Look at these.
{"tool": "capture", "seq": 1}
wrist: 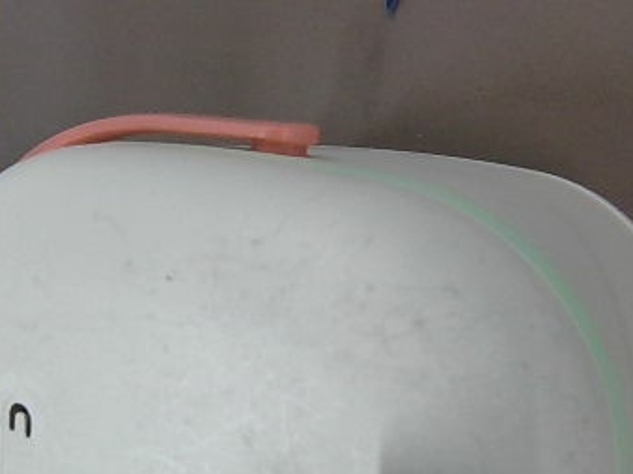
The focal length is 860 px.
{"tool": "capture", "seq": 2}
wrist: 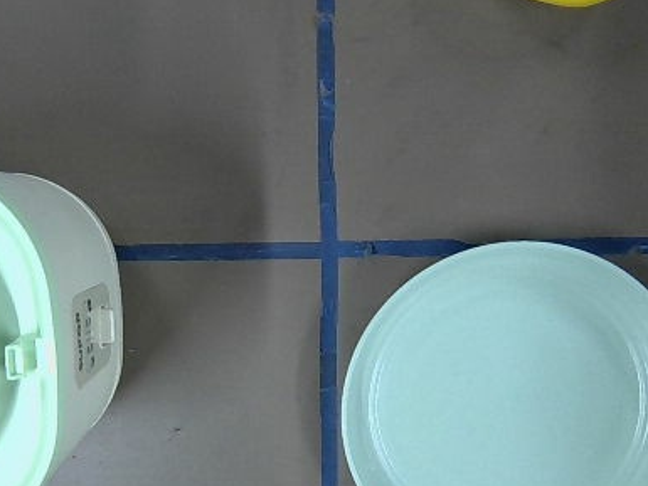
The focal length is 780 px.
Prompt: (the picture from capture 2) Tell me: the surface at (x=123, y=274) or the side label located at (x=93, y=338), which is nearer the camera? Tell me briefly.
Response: That's the side label located at (x=93, y=338).

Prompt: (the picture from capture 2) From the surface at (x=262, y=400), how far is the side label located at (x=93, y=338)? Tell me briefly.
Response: About 13.5 centimeters.

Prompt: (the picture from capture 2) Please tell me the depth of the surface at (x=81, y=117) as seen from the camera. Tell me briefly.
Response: Close to 45.8 centimeters.

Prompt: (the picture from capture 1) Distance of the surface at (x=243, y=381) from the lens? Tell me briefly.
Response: Close to 17.3 centimeters.

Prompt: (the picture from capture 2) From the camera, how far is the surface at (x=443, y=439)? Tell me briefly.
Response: The camera is 46.5 centimeters from the surface at (x=443, y=439).

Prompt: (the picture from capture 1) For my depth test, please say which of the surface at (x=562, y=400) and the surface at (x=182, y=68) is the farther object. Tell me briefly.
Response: The surface at (x=182, y=68) is further away.

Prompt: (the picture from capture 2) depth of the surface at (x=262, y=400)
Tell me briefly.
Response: Maybe 47.1 centimeters.

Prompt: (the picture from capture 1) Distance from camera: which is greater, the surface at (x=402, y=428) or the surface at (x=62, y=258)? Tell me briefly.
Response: The surface at (x=62, y=258) is deeper.

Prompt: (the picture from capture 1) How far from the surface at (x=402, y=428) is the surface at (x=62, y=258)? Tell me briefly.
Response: Estimated: 8.8 centimeters.

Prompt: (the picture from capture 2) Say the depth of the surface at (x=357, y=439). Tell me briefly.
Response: That's 45.7 centimeters.

